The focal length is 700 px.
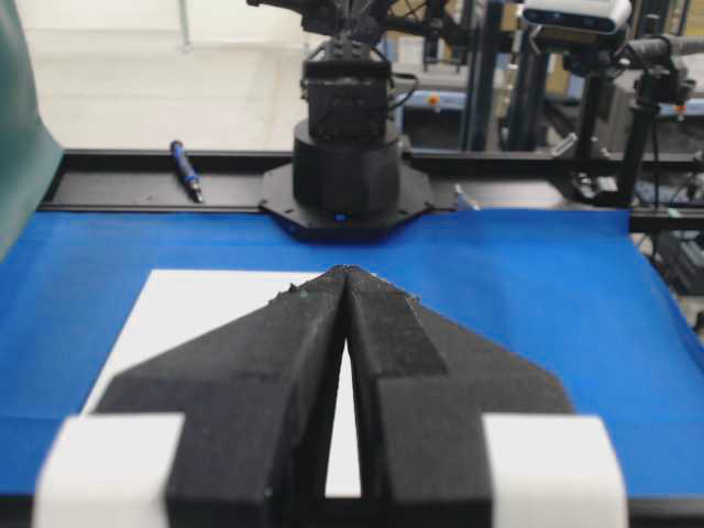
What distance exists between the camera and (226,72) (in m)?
3.942

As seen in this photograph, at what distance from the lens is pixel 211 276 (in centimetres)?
69.8

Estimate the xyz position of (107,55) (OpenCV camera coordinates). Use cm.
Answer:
(-139.7, -126.1, 420.6)

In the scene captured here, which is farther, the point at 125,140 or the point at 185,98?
the point at 185,98

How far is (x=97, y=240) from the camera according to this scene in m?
0.764

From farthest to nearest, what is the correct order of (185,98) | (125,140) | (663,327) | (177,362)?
(185,98) > (125,140) > (663,327) > (177,362)

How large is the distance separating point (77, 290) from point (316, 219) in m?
0.255

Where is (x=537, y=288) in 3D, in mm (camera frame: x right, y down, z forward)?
(190, 22, 687)

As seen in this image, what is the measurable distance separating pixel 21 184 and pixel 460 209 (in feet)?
1.645

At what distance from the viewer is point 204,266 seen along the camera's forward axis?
71.8cm

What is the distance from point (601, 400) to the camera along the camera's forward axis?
0.105 meters

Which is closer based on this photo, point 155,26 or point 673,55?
point 673,55

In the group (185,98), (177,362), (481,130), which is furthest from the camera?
(185,98)

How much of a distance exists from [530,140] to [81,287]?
4.933 feet

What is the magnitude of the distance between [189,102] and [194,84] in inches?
11.80

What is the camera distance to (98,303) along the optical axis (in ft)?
2.167

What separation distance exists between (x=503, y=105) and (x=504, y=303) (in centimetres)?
197.4

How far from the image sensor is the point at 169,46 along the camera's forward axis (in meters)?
4.384

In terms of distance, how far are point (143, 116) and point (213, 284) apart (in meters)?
2.855

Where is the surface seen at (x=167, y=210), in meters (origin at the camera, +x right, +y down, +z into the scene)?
(-0.201, -0.065, 0.822)

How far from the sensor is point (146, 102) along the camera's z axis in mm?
3486

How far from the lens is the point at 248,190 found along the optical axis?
0.892m

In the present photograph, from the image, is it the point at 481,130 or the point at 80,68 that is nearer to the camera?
the point at 481,130
